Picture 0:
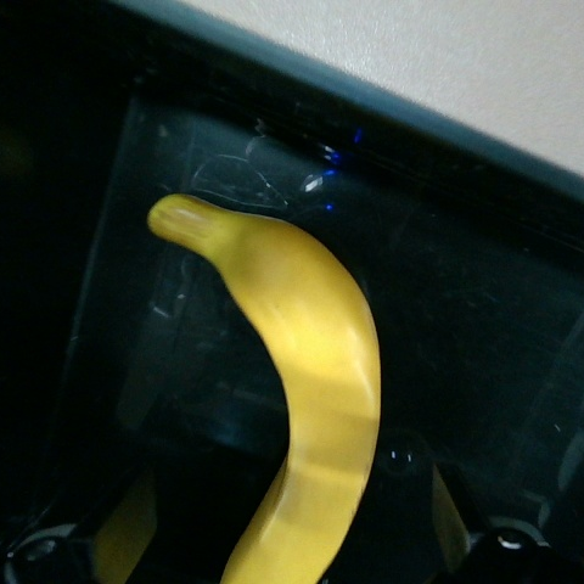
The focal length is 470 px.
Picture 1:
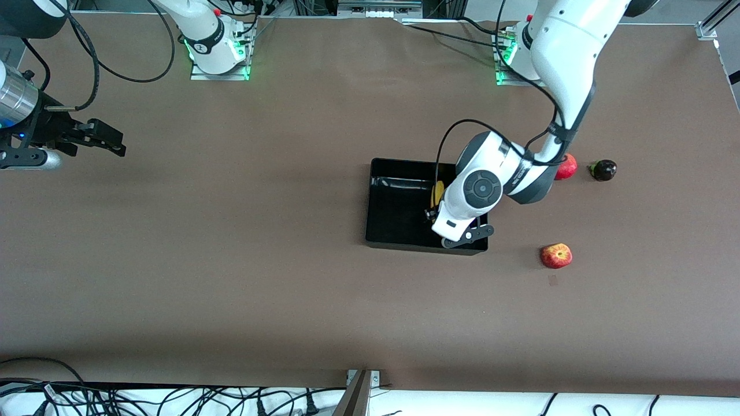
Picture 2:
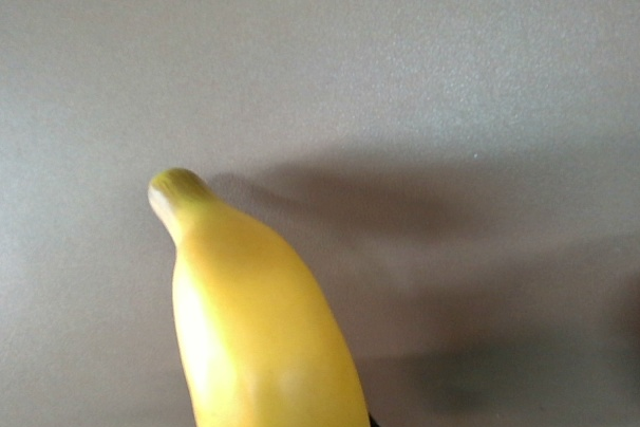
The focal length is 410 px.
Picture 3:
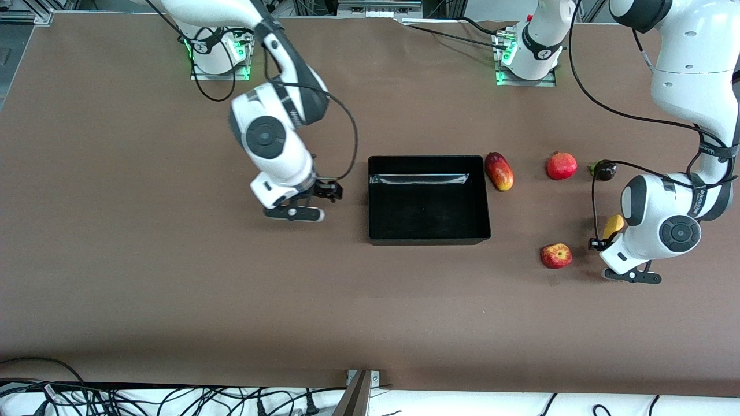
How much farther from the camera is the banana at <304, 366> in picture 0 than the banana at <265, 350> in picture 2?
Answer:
67mm
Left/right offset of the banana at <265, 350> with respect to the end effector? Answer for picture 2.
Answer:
left by 6mm
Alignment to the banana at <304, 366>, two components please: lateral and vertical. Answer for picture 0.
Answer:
right by 3mm; up by 40mm
